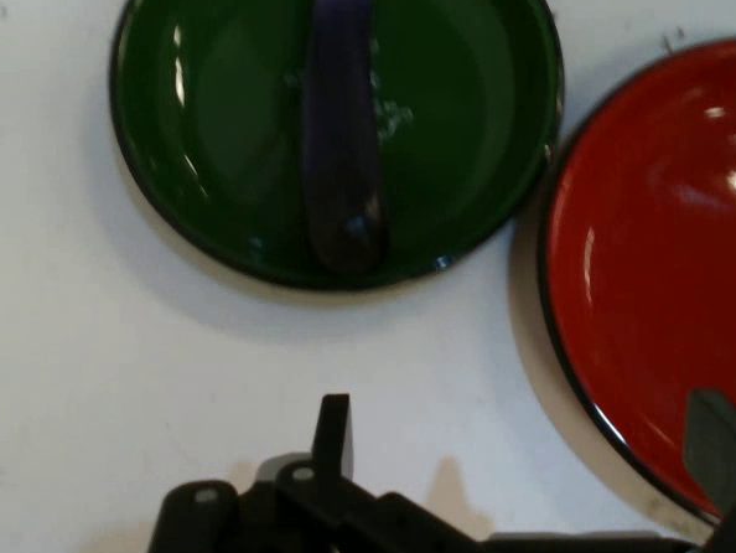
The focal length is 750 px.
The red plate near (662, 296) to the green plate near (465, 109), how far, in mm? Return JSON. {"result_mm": 138}
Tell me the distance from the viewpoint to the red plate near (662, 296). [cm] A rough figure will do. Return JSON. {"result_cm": 37}
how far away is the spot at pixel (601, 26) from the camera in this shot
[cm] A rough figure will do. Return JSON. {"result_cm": 42}
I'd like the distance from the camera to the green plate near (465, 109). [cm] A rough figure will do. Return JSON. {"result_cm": 40}
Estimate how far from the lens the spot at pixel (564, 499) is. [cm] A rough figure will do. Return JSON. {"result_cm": 35}
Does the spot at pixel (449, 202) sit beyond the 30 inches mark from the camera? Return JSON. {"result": false}
